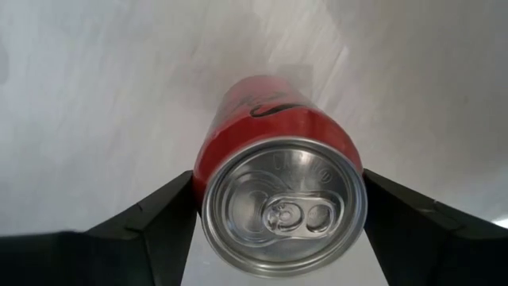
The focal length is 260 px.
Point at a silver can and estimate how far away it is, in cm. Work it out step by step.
Position in the image: (284, 213)
Endpoints: (202, 207), (366, 207)
Size in pixels = 366 - 202 = 164 px
Real size ≈ 5.4 cm
Depth = focal length · real size / size in pixels = 260 · 5.4 / 164 = 8.6 cm
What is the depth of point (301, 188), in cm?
8.2
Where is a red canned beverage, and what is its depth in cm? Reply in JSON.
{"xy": [279, 187], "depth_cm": 8.2}
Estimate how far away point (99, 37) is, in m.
0.178
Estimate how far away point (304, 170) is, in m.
0.081
